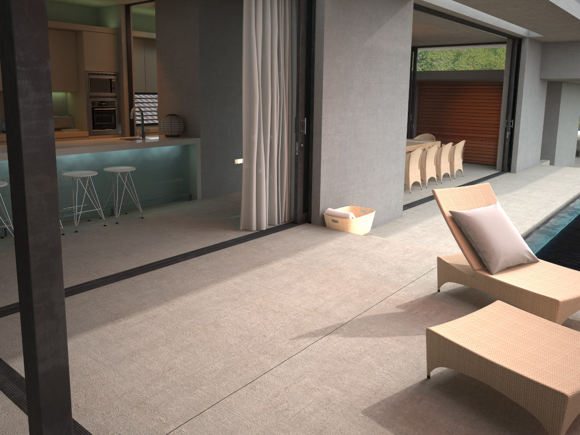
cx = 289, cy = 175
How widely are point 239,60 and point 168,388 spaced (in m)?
5.77

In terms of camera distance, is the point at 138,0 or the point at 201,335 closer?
the point at 201,335

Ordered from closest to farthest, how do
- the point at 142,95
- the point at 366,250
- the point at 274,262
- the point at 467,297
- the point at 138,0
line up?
1. the point at 467,297
2. the point at 274,262
3. the point at 366,250
4. the point at 138,0
5. the point at 142,95

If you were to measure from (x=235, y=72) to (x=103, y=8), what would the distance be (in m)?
2.73

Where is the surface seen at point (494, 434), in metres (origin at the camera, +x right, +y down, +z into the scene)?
(0.97, 1.22, 2.36)

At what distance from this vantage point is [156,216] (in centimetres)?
630

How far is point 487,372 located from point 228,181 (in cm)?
571

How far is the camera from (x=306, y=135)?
601 cm

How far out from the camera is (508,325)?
289 cm

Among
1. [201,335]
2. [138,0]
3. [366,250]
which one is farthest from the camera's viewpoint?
[138,0]

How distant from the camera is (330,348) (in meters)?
3.14

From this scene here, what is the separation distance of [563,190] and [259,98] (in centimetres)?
768

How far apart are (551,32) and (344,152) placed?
7.45 metres

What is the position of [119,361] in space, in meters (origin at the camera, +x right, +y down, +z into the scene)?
(-1.01, 1.10, 2.96)

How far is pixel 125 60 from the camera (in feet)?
27.2

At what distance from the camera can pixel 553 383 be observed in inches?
89.7

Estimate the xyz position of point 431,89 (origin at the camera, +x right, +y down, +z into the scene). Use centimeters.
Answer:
(513, -313, 1819)

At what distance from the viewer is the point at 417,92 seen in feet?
60.6

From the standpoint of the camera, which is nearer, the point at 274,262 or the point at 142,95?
the point at 274,262

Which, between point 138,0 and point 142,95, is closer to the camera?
point 138,0

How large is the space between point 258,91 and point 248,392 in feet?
11.6

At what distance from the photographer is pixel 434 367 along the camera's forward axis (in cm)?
277

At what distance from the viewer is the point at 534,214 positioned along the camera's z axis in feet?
26.4
